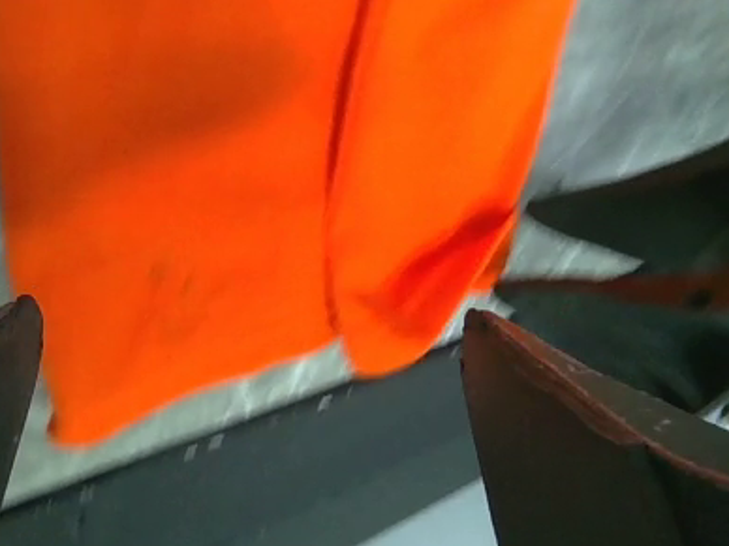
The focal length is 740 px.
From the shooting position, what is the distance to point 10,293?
0.623 ft

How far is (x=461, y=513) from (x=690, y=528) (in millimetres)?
410

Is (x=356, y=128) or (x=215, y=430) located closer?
(x=356, y=128)

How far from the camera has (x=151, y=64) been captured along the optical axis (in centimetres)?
17.8

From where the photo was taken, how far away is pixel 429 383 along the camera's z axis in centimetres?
35.9

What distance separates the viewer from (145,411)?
0.717ft

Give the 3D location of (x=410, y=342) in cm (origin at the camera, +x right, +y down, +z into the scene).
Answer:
(1.5, 2.3, 25.6)

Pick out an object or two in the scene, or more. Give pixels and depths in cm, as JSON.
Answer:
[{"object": "orange hem", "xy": [188, 154], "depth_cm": 19.8}]

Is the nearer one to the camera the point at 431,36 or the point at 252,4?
the point at 252,4

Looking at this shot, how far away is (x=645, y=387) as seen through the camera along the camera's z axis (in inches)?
10.85

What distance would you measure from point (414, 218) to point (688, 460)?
18.4cm

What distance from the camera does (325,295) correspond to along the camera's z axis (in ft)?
0.822

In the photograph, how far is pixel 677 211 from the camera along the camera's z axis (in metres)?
0.278

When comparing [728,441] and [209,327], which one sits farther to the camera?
[209,327]

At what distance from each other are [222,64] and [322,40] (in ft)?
0.109

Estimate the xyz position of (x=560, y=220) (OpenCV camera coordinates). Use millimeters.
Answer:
(78, -22, 305)

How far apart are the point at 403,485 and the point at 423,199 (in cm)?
18.8

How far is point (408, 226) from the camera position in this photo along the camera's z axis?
0.846ft
